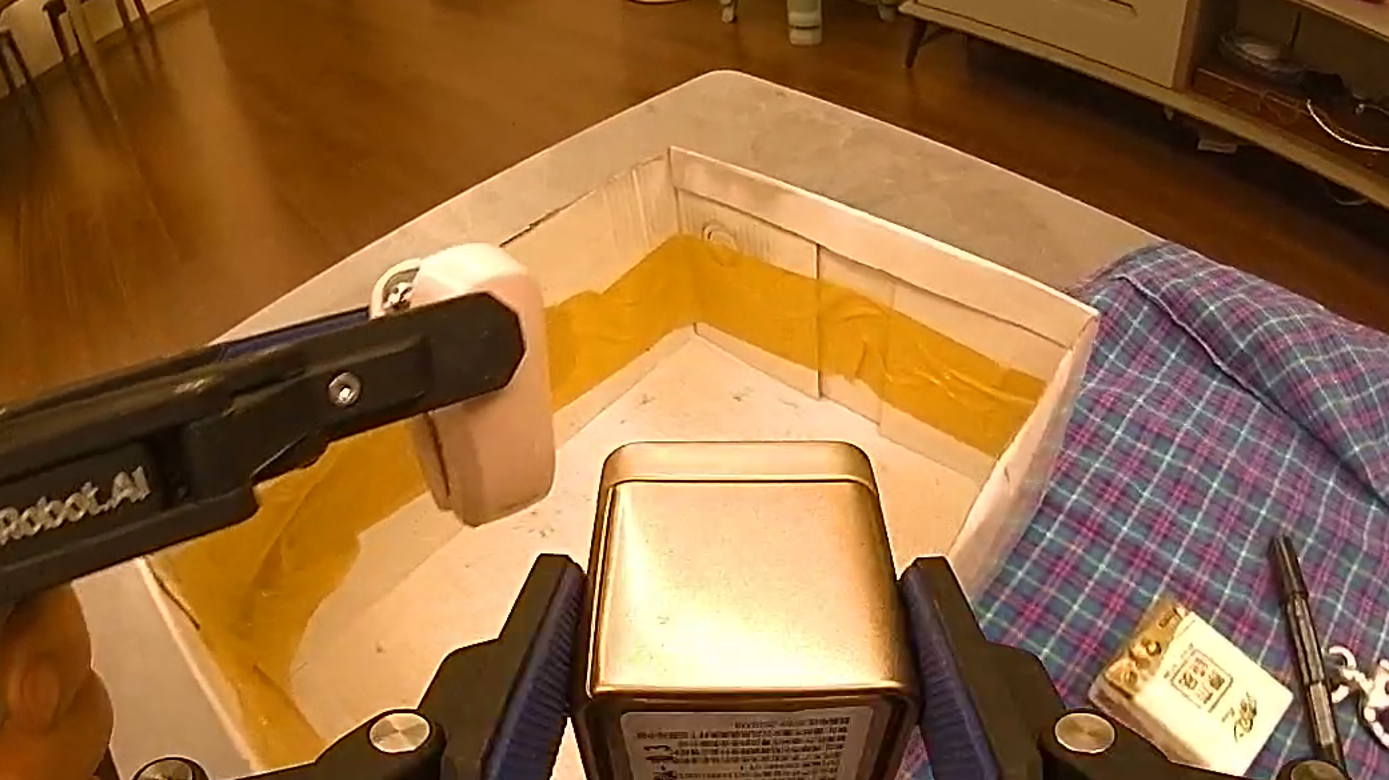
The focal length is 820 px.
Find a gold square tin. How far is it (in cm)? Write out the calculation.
Location: (742, 606)
Opposite edges: (587, 640), (909, 640)
Size in the image = 909 − 587 = 322 px
Real size ≈ 4.2 cm
Depth = focal length × real size ÷ size in the image = 820 × 4.2 ÷ 322 = 10.7 cm
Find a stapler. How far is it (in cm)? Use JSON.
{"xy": [497, 458], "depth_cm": 16.2}
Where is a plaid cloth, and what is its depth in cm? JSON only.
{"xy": [1341, 474], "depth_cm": 35.6}
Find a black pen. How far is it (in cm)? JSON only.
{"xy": [1302, 644], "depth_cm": 28.2}
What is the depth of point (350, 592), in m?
0.336
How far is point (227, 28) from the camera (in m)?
2.771
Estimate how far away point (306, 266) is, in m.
1.393
